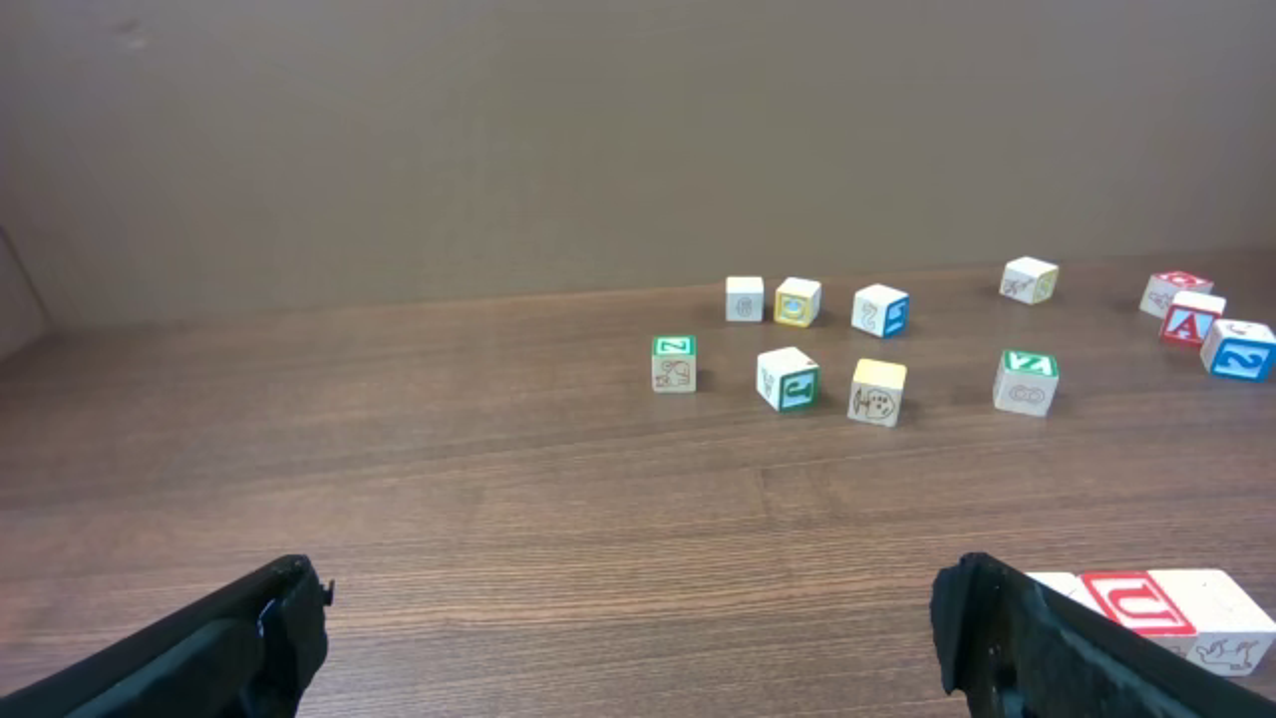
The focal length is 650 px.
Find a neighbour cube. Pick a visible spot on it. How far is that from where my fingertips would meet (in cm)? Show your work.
Where the fingertips would meet: pixel (631, 590), depth ≈ 9.5 cm
Neighbour cube: pixel (786, 367), depth ≈ 42.8 cm
Ahead = object depth − fingertip depth = 42.8 − 9.5 = 33.3 cm
Right of the fingertips ≈ 9.9 cm
Down from the fingertips ≈ -2.9 cm
Distance = √(ahead² + right² + down²) = √(33.3² + 9.9² + (-2.9)²) = 34.9 cm
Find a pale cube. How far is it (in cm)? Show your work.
Pixel: (880, 377)
Edge pixels: (872, 424), (882, 361)
Size in pixels = √((882 − 872)² + (424 − 361)²) = 64 px
Physical size ≈ 4.1 cm
Distance from the camera = focal length × physical size / size in pixels = 650 × 4.1 / 64 = 41.6 cm
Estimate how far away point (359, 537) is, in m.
0.350
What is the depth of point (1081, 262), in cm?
63.0
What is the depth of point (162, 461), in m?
0.421
